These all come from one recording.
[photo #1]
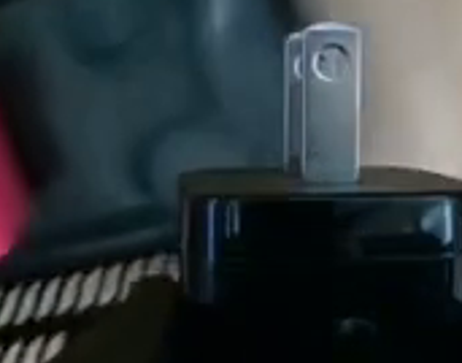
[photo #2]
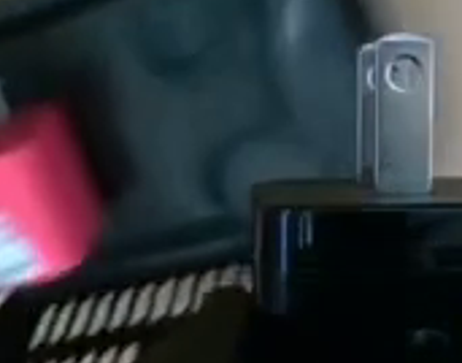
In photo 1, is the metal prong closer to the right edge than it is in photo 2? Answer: No.
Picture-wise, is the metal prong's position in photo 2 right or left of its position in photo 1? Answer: Right.
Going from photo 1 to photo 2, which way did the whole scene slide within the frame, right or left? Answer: Right.
